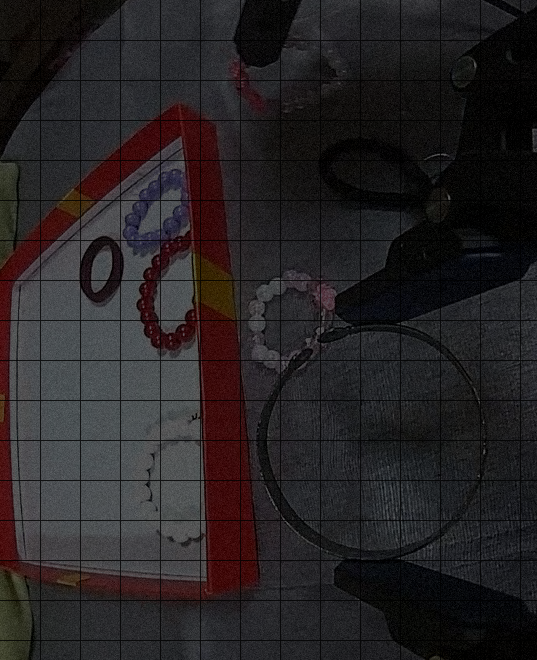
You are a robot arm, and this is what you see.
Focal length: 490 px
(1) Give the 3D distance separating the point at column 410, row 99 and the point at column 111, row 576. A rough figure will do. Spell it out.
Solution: Twenty-nine centimetres
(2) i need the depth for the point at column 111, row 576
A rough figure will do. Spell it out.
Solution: Twenty-four centimetres
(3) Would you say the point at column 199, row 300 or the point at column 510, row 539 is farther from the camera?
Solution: The point at column 199, row 300
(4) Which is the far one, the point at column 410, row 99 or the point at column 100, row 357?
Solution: The point at column 100, row 357
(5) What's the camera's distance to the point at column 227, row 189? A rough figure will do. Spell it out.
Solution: Twenty-six centimetres
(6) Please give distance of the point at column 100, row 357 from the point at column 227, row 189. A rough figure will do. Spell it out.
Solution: Thirteen centimetres
